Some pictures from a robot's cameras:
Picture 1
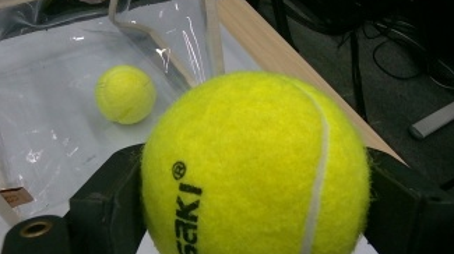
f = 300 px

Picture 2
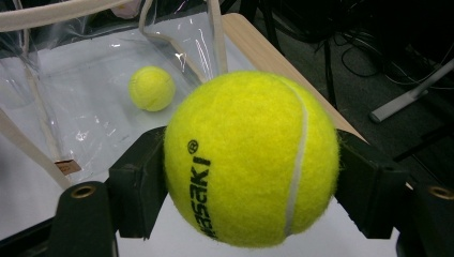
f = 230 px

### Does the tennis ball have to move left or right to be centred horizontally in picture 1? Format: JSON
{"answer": "right"}

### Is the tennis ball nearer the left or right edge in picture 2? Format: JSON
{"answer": "left"}

